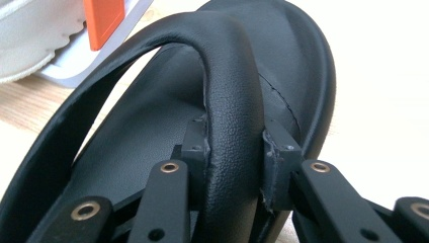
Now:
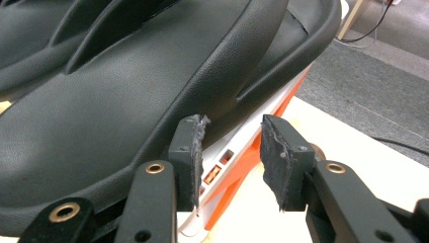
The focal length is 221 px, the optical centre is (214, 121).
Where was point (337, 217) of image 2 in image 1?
on the gripper
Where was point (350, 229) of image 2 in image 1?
on the gripper
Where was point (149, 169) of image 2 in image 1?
on the gripper
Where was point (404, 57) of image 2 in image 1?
out of view
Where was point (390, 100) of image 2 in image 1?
out of view
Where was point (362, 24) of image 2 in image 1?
out of view
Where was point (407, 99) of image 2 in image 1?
out of view
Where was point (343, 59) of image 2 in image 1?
out of view
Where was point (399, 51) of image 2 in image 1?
out of view
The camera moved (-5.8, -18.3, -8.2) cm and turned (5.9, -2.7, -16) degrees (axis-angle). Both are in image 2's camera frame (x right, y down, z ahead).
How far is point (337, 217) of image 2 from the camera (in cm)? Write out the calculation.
Match in image 1: it moves with the camera, so can't triangulate
Depth by eye ≈ 5.3 cm
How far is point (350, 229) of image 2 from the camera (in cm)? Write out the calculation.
Match in image 1: it moves with the camera, so can't triangulate
Depth by eye ≈ 4.8 cm
